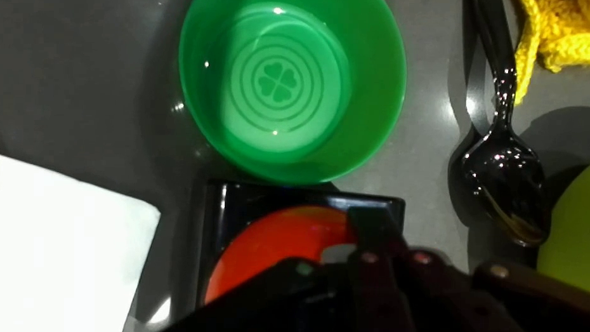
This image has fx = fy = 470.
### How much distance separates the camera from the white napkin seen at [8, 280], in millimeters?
240

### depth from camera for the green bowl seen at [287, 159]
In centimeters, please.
28.0

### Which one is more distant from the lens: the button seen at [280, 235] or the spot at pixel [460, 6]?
spot at pixel [460, 6]

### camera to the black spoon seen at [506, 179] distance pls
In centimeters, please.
30.1

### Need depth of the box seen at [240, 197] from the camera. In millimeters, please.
202

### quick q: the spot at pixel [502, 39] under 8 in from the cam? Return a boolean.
False

